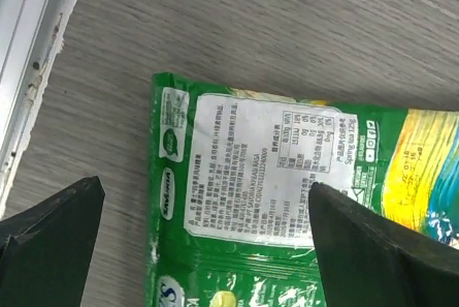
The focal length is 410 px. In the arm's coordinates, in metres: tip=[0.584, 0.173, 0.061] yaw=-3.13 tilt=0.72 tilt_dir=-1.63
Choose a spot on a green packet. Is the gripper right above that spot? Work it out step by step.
Green packet: at (235, 304)
Where the gripper would land: (202, 180)
Offset right in the image ≈ 0.014 m
Offset up in the image ≈ -0.053 m
Image right, in the arm's axes = (cos(yaw), sin(yaw)) = (cos(-3.13), sin(-3.13)) = (-1.000, -0.012)
Image up, in the arm's axes = (-sin(yaw), cos(yaw)) = (0.012, -1.000)
Move = offset right × image right + offset up × image up = 0.014 × (-1.000, -0.012) + (-0.053) × (0.012, -1.000) = (-0.015, 0.053) m
Goal = tip + move = (0.584, 0.173) + (-0.015, 0.053) = (0.569, 0.226) m
Distance to move = √((-0.015)² + 0.053²) = 0.055 m
Lined up (within 0.02 m)? 0.055 ≥ 0.02, so no
